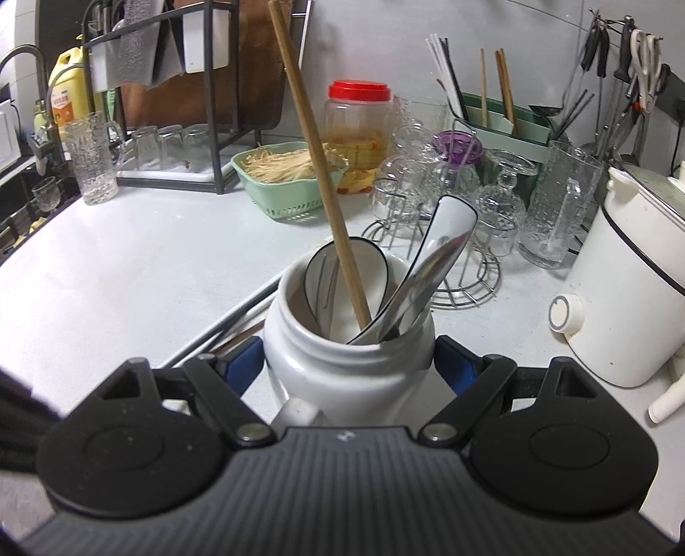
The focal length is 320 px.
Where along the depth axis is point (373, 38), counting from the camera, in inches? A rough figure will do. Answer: Close to 16 inches.
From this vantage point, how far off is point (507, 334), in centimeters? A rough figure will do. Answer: 28 centimeters from the camera.
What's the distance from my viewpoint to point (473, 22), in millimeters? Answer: I'd estimate 355 millimeters.
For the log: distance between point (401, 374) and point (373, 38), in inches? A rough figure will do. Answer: It's about 20 inches.
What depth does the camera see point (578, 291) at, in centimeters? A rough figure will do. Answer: Somewhere near 25 centimeters.
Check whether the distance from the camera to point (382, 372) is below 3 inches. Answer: no
